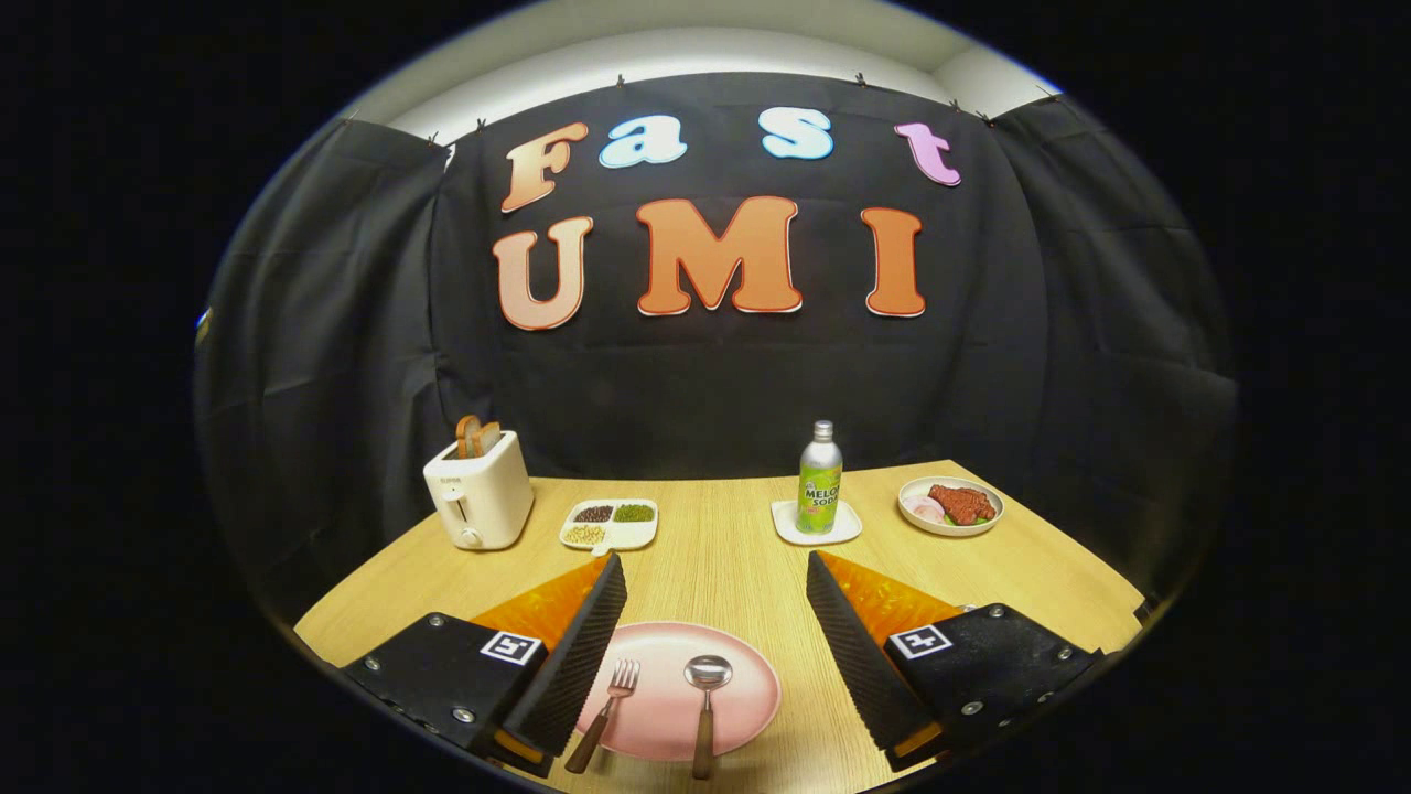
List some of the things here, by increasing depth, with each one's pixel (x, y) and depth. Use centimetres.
1. spoon with brown handle: [708, 673]; 24.8 cm
2. white toaster: [483, 503]; 42.9 cm
3. red meat piece: [962, 505]; 47.4 cm
4. green soda bottle: [821, 460]; 47.8 cm
5. white divided plate: [620, 536]; 49.7 cm
6. white divided plate: [847, 525]; 51.3 cm
7. colorful letter sign: [755, 240]; 69.5 cm
8. colorful letter sign: [894, 293]; 70.9 cm
9. colorful letter sign: [519, 307]; 77.3 cm

